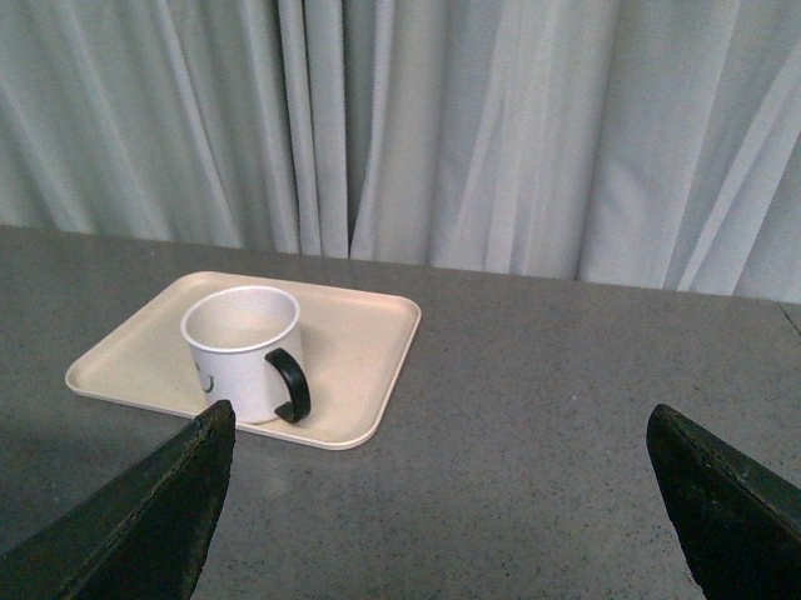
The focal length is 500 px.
### Robot self-check: advance 57 cm in gripper direction; still short of the mug?
No.

### State whether the mug appears left or right of the gripper. Tell me briefly.
It's left for the mug.

